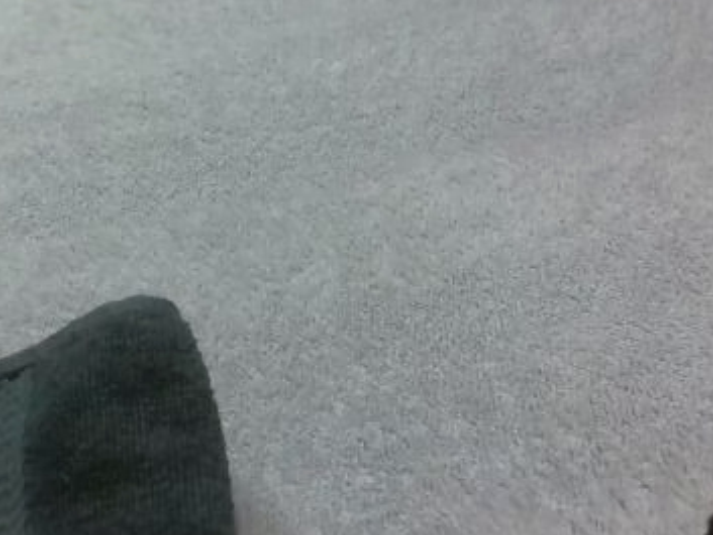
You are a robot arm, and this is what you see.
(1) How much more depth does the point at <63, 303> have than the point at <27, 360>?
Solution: 88mm
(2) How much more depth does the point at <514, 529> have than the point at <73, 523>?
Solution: 52mm
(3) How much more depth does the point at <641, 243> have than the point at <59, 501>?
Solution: 133mm
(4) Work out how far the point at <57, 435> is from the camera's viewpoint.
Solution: 349mm
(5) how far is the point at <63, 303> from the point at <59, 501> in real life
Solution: 140mm
